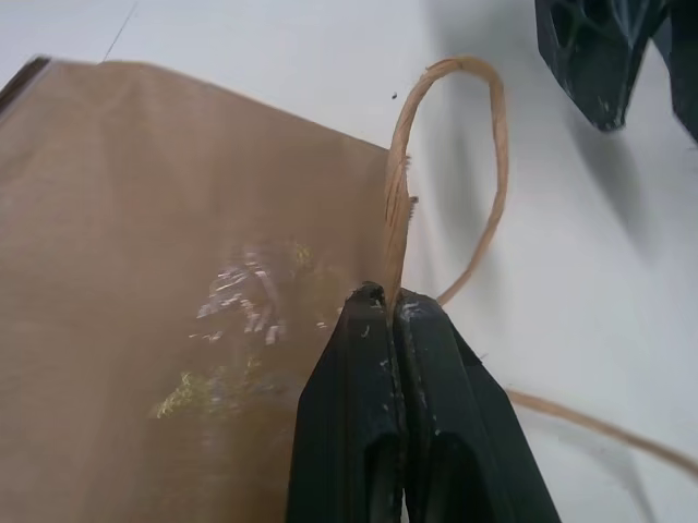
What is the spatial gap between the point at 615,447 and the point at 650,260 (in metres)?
0.077

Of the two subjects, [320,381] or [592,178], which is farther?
[592,178]

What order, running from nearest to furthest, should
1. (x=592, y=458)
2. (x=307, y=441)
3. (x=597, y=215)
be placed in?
(x=307, y=441) < (x=592, y=458) < (x=597, y=215)

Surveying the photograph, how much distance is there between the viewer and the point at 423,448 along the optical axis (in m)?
0.060

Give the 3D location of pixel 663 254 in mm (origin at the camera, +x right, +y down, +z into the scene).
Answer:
(127, -5, 172)

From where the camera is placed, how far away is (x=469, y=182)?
0.202 metres

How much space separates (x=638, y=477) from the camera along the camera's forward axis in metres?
0.135

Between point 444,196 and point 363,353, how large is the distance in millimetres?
145

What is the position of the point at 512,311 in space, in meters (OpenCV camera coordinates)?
(0.064, 0.018, 0.169)

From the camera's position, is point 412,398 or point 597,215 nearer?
point 412,398

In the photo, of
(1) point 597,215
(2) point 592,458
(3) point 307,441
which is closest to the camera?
(3) point 307,441

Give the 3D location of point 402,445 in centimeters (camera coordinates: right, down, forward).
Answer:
(0.8, 2.5, 6.0)

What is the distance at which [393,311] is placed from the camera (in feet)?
0.266

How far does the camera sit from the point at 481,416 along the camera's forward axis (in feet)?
0.201

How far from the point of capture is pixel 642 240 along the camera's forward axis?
0.175 metres

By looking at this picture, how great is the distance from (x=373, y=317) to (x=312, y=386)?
0.018 m

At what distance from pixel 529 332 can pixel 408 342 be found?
0.363 ft

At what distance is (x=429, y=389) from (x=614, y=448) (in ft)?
0.378

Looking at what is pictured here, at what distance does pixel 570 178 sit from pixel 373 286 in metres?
0.146

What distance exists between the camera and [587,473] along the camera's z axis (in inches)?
5.42

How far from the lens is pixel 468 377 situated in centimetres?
6.6

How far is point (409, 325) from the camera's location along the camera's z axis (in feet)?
0.245
